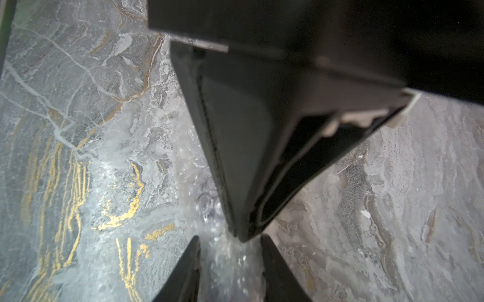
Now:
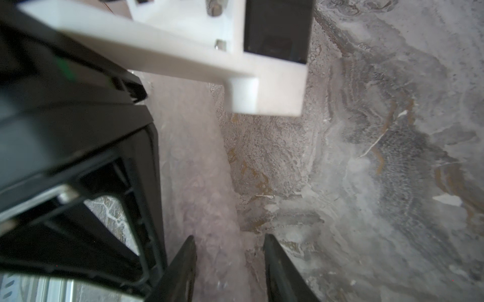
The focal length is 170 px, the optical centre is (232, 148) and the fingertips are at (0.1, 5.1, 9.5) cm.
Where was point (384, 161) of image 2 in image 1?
[346, 182]
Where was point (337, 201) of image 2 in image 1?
[317, 199]
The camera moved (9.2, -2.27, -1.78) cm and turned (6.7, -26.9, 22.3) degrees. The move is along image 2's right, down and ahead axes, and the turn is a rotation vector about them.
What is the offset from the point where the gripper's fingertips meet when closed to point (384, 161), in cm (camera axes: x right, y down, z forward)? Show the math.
Match in image 1: (346, 182)
Lens distortion: small
Without the rotation = (346, 182) rotated by (-6.7, 26.9, -22.3) degrees = (556, 131)
Shift in x = 556 - 384 = 172 px
Pixels from centre = 556 - 232 = 324 px
Depth = (focal length × move right - pixels from centre × move ahead) / shift = (170 × 9.2 - 324 × (-1.78)) / 172 = (1564 - (-576.72)) / 172 = 2140.72 / 172 = 12.4 cm
Right of the camera ≈ 11.2 cm
Down from the camera ≈ 0.8 cm
From the fingertips = (right, down, depth) - fingertips = (11.2, 0.8, 12.4) - (0.1, 5.1, 9.5) = (11.1, -4.3, 2.9) cm
If I closed now, would that point be between the fingertips? no
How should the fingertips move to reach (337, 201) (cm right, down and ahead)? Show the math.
Match in image 1: (317, 199)
Lens distortion: small
Without the rotation = (317, 199) rotated by (-6.7, 26.9, -22.3) degrees = (500, 176)
Shift in x = 500 - 337 = 163 px
Pixels from centre = 500 - 232 = 268 px
Depth = (focal length × move right - pixels from centre × move ahead) / shift = (170 × 9.2 - 268 × (-1.78)) / 163 = (1564 - (-477.04)) / 163 = 2041.04 / 163 = 12.5 cm
Right of the camera ≈ 7.8 cm
Down from the camera ≈ 3.7 cm
From the fingertips = (right, down, depth) - fingertips = (7.8, 3.7, 12.5) - (0.1, 5.1, 9.5) = (7.7, -1.4, 3.0) cm
If I closed now, would that point be between the fingertips? no
